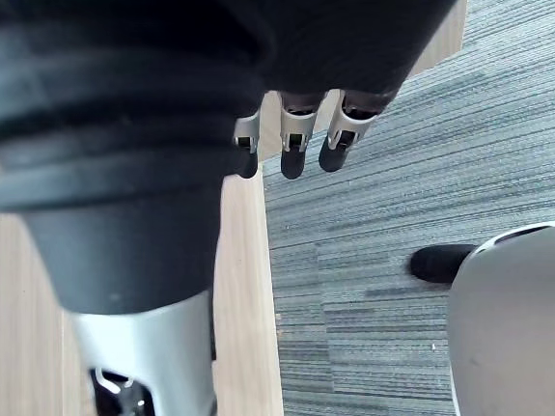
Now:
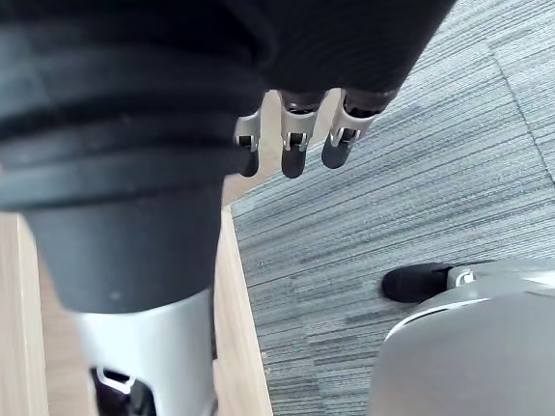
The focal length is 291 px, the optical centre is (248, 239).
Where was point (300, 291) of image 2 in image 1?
[323, 258]
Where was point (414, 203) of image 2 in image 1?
[460, 179]
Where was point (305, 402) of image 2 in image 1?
[313, 365]
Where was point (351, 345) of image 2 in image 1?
[368, 317]
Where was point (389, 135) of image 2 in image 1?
[445, 104]
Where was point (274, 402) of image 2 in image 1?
[282, 362]
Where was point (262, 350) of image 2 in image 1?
[276, 312]
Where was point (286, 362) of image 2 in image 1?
[299, 326]
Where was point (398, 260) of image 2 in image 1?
[432, 237]
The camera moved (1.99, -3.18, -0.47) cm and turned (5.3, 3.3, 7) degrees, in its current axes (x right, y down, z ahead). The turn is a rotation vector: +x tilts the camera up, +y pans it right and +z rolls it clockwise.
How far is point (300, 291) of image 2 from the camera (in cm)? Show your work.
In image 1: (323, 258)
Lens distortion: small
Without the rotation = (323, 258) rotated by (-5.3, -3.3, -7) degrees = (309, 277)
Disparity in y = 277 − 291 = -14 px
Pixels from centre = 277 − 239 = 38 px
Depth = (focal length × move down − pixels from centre × move ahead) ÷ disparity = (291 × (-3.18) − 38 × (-0.47)) ÷ (-14) = (-925.38 − (-17.86)) ÷ (-14) = -907.52 ÷ (-14) = 64.8 cm
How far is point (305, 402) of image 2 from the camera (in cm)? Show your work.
In image 1: (313, 365)
Lens distortion: small
Without the rotation = (313, 365) rotated by (-5.3, -3.3, -7) degrees = (315, 388)
Disparity in y = 388 − 402 = -14 px
Pixels from centre = 388 − 239 = 149 px
Depth = (focal length × move down − pixels from centre × move ahead) ÷ disparity = (291 × (-3.18) − 149 × (-0.47)) ÷ (-14) = (-925.38 − (-70.03)) ÷ (-14) = -855.35 ÷ (-14) = 61.1 cm
